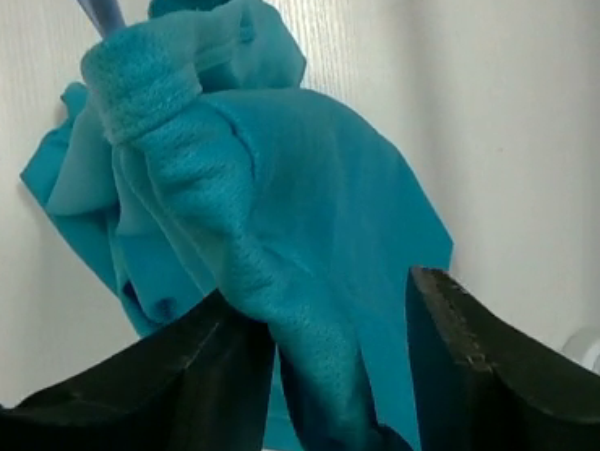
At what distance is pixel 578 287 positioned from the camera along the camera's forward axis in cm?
51.5

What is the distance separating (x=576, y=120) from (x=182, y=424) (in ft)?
1.675

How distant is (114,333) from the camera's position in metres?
0.438

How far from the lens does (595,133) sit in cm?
51.5

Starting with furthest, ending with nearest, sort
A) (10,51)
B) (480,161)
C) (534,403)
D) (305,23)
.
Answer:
(480,161), (305,23), (10,51), (534,403)

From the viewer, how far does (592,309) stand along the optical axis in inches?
20.43

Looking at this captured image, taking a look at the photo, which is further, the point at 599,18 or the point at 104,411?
the point at 599,18

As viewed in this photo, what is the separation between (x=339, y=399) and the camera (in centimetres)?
11.6

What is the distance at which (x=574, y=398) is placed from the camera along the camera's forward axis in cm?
7.0

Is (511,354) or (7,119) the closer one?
(511,354)

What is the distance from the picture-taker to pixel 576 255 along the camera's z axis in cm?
51.4

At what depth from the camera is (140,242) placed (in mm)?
382

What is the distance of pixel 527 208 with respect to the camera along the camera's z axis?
0.503m

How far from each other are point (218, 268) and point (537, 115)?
0.455m

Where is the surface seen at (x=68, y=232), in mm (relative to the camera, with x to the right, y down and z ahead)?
(-146, 4, 415)

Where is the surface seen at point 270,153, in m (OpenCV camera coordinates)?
(-0.005, -0.013, 0.114)

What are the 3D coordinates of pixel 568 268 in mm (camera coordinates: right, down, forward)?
(220, 35, 512)

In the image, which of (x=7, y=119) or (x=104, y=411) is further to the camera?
(x=7, y=119)

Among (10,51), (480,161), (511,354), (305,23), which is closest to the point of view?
(511,354)

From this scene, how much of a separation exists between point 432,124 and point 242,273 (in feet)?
1.315

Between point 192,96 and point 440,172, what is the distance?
0.405 m

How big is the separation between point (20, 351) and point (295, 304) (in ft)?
1.204

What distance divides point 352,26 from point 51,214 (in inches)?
9.74
